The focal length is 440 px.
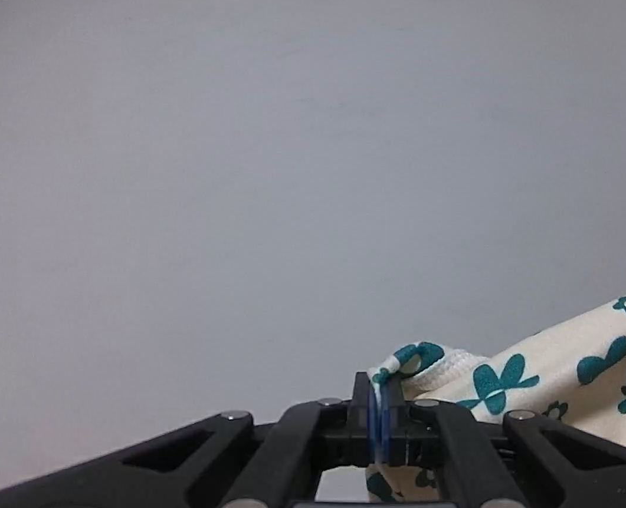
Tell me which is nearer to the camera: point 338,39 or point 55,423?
point 55,423

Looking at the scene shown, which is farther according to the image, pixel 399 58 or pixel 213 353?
pixel 399 58

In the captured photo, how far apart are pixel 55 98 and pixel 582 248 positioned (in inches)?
45.39

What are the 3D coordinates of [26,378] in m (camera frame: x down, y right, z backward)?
(0.230, -0.576, -0.701)

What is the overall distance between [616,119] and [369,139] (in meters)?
0.583

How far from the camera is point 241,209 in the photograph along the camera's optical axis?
75.3cm

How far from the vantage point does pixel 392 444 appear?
0.097 metres

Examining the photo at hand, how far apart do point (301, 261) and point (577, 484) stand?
2.245 ft

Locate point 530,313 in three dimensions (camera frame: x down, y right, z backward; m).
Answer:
(0.108, 0.390, -0.717)

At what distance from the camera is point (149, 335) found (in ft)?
2.347

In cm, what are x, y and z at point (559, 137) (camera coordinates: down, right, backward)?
(-24.9, 49.7, -77.3)

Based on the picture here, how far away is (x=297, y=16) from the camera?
2.726 ft

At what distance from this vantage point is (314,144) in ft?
2.542

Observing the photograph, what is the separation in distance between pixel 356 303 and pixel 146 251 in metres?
0.382

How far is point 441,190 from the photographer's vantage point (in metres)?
0.757

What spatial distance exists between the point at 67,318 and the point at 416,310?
0.639m

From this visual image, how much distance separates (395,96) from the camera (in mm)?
791

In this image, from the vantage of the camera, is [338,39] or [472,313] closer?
[472,313]

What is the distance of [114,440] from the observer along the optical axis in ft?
2.249

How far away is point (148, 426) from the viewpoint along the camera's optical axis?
27.17 inches

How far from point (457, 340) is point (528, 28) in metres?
0.726
